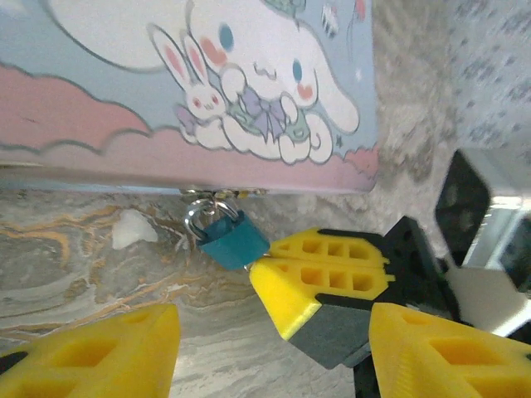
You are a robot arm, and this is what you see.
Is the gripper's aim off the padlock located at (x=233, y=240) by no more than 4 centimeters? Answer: yep
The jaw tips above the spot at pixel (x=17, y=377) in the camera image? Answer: Yep.
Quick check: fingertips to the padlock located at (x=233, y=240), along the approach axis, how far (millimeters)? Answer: In the pointing direction, the distance still to close between the jaws and the padlock located at (x=233, y=240) is 50 millimeters.
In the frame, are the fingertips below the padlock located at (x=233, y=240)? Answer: Yep.
